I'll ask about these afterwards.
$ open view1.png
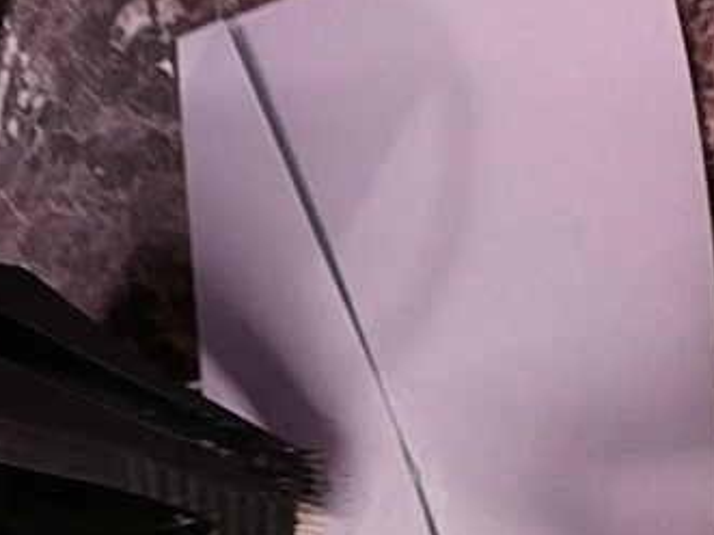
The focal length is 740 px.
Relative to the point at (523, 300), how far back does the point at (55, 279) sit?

7.9 cm

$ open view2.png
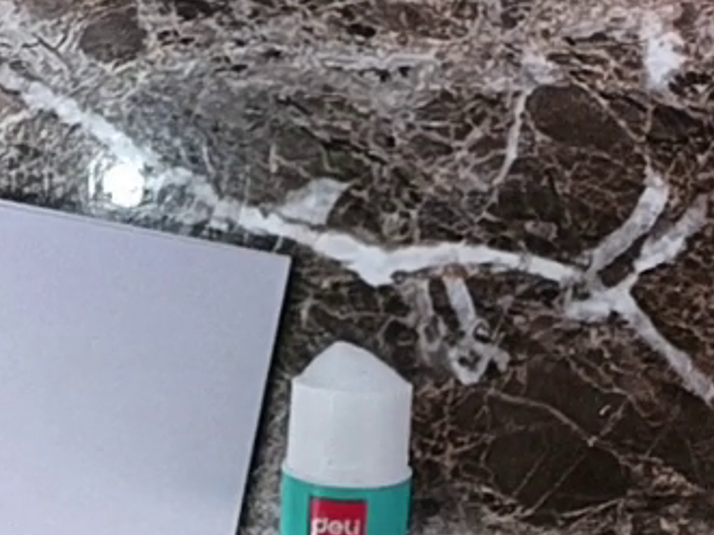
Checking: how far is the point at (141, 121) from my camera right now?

14.9 cm

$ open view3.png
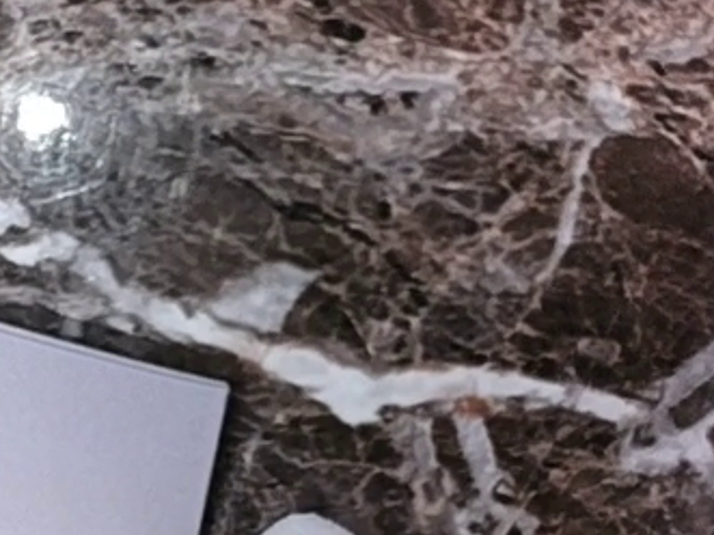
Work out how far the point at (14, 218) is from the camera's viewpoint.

9.5 cm

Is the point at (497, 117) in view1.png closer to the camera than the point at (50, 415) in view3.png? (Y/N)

N

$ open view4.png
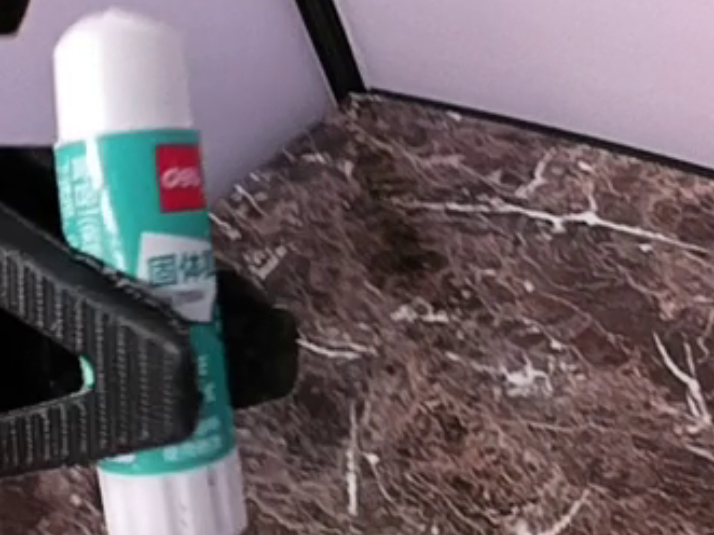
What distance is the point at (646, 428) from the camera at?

42.3 cm

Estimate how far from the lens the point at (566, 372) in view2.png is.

13.6 cm

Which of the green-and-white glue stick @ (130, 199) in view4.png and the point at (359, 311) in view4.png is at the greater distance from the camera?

the point at (359, 311) in view4.png

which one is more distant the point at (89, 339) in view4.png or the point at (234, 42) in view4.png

the point at (234, 42) in view4.png

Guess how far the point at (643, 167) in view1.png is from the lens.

11.0 cm

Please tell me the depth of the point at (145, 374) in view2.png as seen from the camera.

14.7 cm

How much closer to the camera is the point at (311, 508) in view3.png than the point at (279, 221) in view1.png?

5.6 cm

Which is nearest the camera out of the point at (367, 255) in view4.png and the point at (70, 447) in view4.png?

the point at (70, 447) in view4.png

